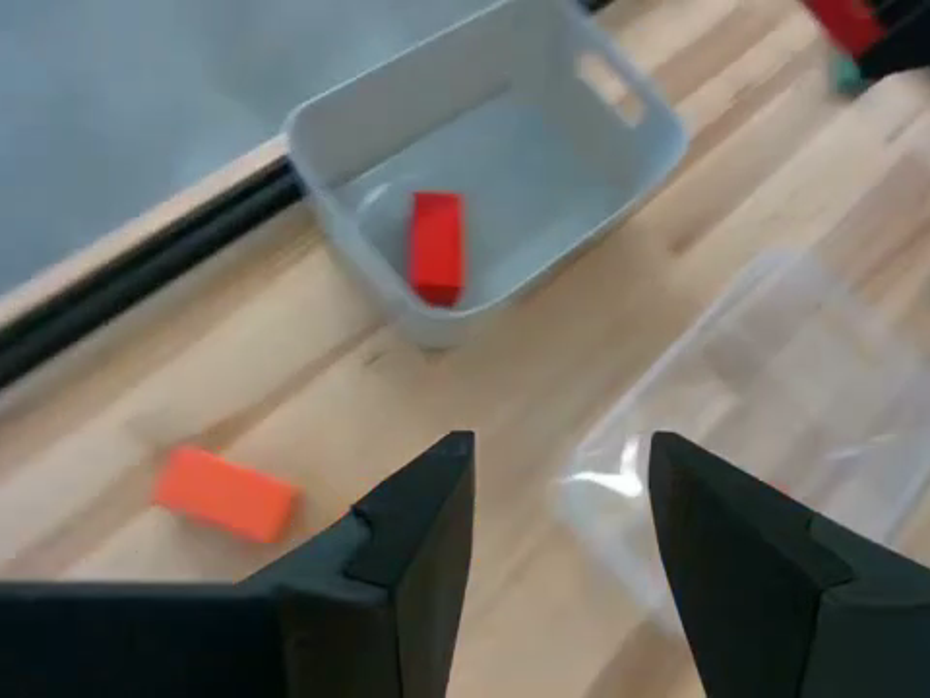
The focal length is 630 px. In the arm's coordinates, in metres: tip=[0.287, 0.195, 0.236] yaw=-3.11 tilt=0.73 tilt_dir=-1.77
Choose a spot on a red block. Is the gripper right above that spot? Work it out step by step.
Red block: at (436, 235)
Where the gripper would land: (444, 550)
Gap right in the image ≈ -0.014 m
Gap up in the image ≈ 0.172 m
Image right, in the arm's axes = (cos(yaw), sin(yaw)) = (cos(-3.11), sin(-3.11)) = (-1.000, -0.032)
Image up, in the arm's axes = (-sin(yaw), cos(yaw)) = (0.032, -1.000)
Move = gap right * image right + gap up * image up = -0.014 * (-1.000, -0.032) + 0.172 * (0.032, -1.000) = (0.020, -0.172) m
Goal = tip + move = (0.287, 0.195) + (0.020, -0.172) = (0.307, 0.023) m
Length of the move = sqrt(0.020^2 + (-0.172)^2) = 0.173 m
Lined up (within 0.02 m)? 0.173 >= 0.02, so no
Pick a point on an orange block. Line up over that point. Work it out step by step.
Orange block: at (221, 493)
Where the gripper would land: (444, 550)
Gap right in the image ≈ -0.110 m
Gap up in the image ≈ 0.024 m
Image right, in the arm's axes = (cos(yaw), sin(yaw)) = (cos(-3.11), sin(-3.11)) = (-1.000, -0.032)
Image up, in the arm's axes = (-sin(yaw), cos(yaw)) = (0.032, -1.000)
Move = gap right * image right + gap up * image up = -0.110 * (-1.000, -0.032) + 0.024 * (0.032, -1.000) = (0.111, -0.020) m
Goal = tip + move = (0.287, 0.195) + (0.111, -0.020) = (0.398, 0.175) m
Length of the move = sqrt(0.111^2 + (-0.020)^2) = 0.113 m
Lined up before moving (within 0.02 m)? 0.113 >= 0.02, so no
